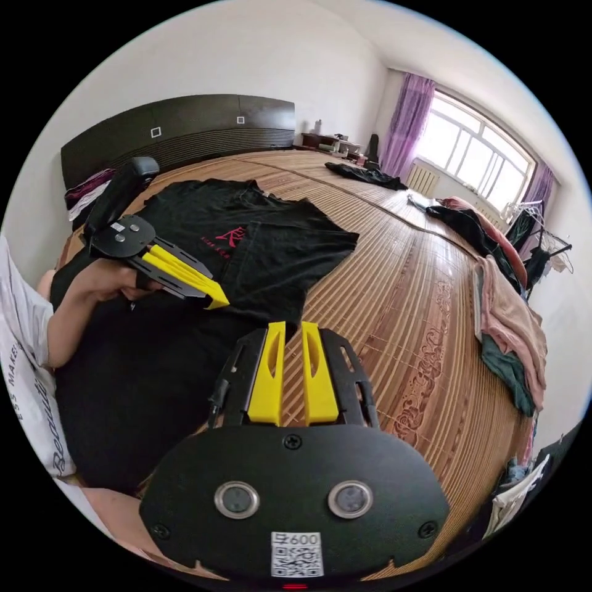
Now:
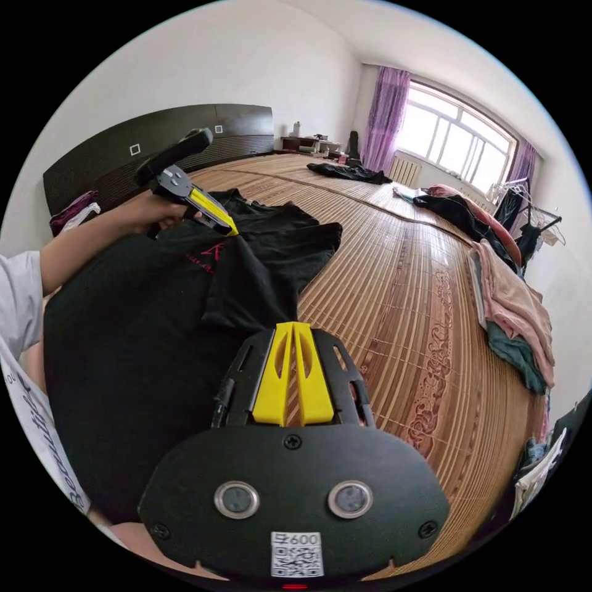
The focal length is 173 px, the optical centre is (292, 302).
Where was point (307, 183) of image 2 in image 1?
[323, 181]
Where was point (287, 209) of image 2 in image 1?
[302, 205]
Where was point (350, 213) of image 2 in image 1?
[363, 215]
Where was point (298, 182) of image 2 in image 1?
[314, 180]
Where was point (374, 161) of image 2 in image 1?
[392, 167]
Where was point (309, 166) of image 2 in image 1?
[327, 165]
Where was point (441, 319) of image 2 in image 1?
[438, 325]
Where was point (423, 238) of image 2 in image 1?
[430, 247]
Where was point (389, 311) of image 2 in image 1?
[388, 312]
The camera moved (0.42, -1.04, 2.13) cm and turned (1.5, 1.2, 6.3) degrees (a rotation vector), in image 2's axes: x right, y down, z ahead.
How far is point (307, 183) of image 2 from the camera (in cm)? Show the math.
In image 1: (323, 181)
Lens distortion: too large to triangulate
Estimated depth ≈ 70.9 cm
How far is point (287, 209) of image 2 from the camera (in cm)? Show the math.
In image 1: (302, 205)
Lens distortion: too large to triangulate
Estimated depth ≈ 47.3 cm
